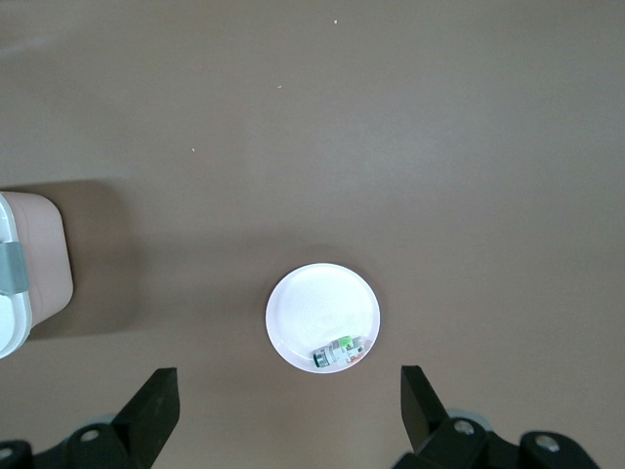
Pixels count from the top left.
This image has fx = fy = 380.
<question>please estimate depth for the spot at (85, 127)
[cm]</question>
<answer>59.3 centimetres</answer>
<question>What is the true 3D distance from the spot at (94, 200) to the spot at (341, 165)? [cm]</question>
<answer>40.3 centimetres</answer>
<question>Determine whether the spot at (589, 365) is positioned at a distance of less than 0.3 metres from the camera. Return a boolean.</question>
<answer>false</answer>
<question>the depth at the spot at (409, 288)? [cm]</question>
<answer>61.7 centimetres</answer>
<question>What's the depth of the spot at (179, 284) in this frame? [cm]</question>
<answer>62.3 centimetres</answer>
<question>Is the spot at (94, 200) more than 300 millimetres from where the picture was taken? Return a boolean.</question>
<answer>true</answer>
